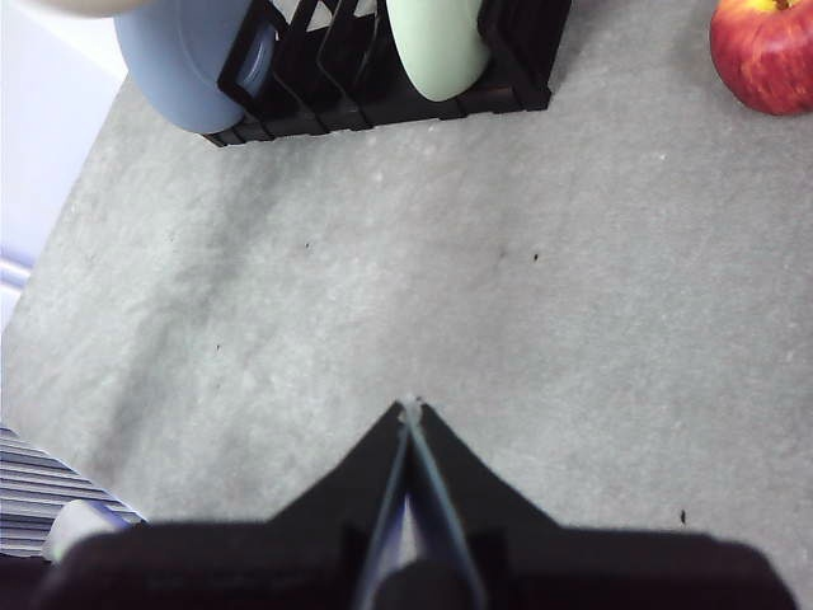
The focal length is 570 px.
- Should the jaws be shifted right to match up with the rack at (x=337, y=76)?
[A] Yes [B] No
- [B]
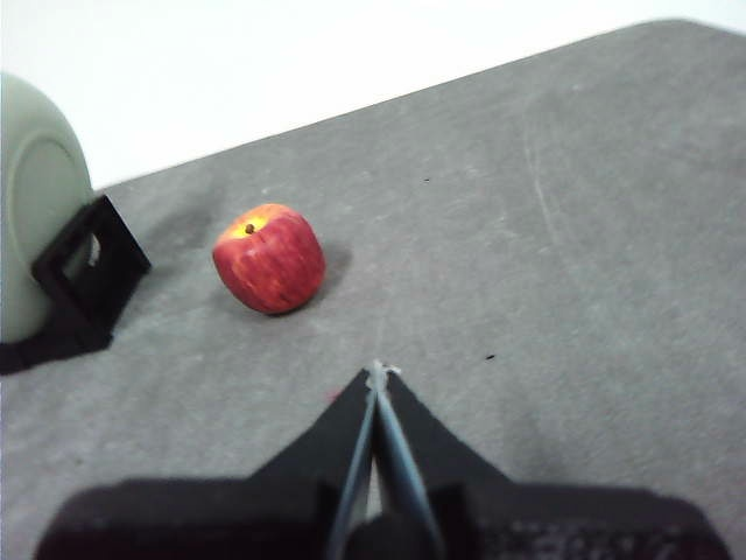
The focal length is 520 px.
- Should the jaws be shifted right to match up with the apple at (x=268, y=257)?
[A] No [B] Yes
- [A]
